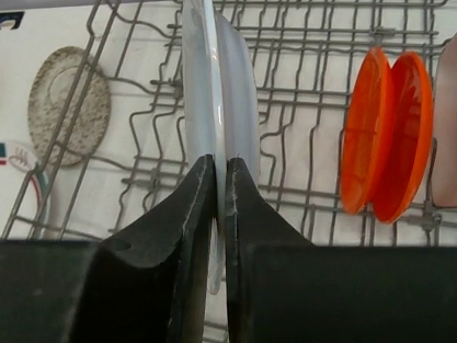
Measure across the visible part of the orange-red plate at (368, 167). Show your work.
Physical size ~ 13.5 cm
Edge pixels: (360, 208), (376, 48)
Apparent size = sqrt((376 - 360)**2 + (208 - 48)**2) = 161 px
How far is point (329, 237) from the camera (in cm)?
42.4
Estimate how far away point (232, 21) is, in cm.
55.2
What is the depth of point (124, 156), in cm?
51.6
